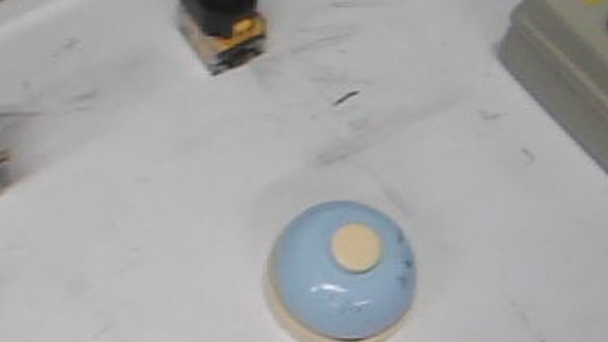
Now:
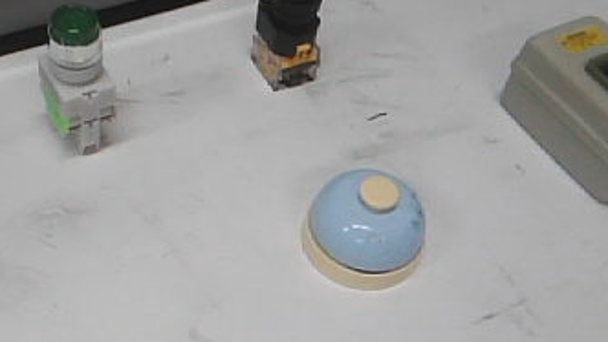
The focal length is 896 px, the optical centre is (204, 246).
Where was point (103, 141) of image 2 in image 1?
[2, 182]
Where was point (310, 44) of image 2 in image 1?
[250, 19]
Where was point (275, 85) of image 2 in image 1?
[214, 67]
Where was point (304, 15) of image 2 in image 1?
out of view
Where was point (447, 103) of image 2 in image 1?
[432, 66]
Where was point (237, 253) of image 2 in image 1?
[184, 322]
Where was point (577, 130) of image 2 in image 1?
[600, 107]
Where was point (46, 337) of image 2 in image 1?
out of view
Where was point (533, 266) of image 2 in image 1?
[550, 291]
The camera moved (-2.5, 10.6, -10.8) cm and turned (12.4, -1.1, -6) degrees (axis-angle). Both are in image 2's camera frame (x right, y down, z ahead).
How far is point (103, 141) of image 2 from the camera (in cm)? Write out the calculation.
Same point in image 1: (2, 182)
Lens distortion: small
Corrected for the turn = (2, 182) rotated by (-12.4, 1.1, 6) degrees = (17, 356)
Shift in y = 356 − 141 = 215 px
Pixels from centre = 356 − 246 = 110 px
Depth = (focal length × move down − pixels from centre × move ahead) ÷ shift = (896 × 10.6 − 110 × (-10.8)) ÷ 215 = (9497.6 − (-1188)) ÷ 215 = 10685.6 ÷ 215 = 49.7 cm
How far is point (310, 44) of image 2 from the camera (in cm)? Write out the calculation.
Same point in image 1: (250, 19)
Lens distortion: small
Corrected for the turn = (250, 19) rotated by (-12.4, 1.1, 6) degrees = (279, 224)
Shift in y = 224 − 44 = 180 px
Pixels from centre = 224 − 246 = -22 px
Depth = (focal length × move down − pixels from centre × move ahead) ÷ shift = (896 × 10.6 − (-22) × (-10.8)) ÷ 180 = (9497.6 − 237.6) ÷ 180 = 9260 ÷ 180 = 51.4 cm
